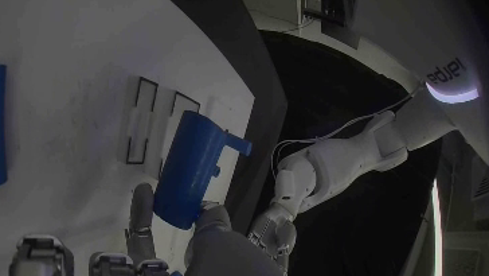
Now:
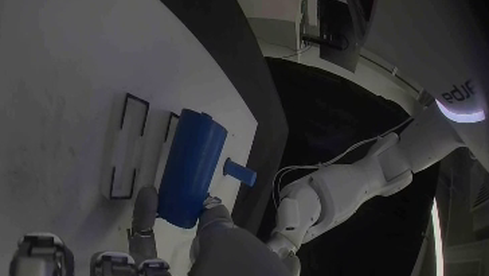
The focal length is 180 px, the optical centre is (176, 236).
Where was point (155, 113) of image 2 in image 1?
[162, 92]
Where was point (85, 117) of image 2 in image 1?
[106, 97]
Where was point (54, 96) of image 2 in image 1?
[82, 80]
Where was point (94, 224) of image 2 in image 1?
[112, 186]
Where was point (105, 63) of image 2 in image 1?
[122, 52]
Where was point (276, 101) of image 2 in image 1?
[273, 77]
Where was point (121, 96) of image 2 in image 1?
[135, 79]
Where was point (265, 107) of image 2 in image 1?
[262, 82]
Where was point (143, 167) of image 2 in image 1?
[153, 137]
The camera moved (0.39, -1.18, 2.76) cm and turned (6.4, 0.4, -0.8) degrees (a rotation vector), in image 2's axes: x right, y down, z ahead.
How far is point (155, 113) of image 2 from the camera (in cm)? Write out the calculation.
Same point in image 1: (162, 92)
Lens distortion: too large to triangulate
Estimated depth ≈ 11.2 cm
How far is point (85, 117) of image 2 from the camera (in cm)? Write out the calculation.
Same point in image 1: (106, 97)
Lens distortion: too large to triangulate
Estimated depth ≈ 9.1 cm
